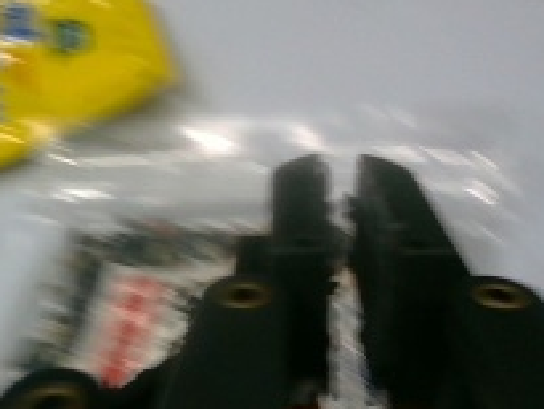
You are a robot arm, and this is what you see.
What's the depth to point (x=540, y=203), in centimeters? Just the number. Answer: 22.9
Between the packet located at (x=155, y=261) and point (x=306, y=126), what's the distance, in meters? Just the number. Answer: 0.099
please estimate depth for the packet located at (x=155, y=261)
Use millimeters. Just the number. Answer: 206
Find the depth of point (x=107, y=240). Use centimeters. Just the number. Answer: 22.0
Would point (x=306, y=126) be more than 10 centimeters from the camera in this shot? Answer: yes
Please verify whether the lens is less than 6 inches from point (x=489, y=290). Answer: yes
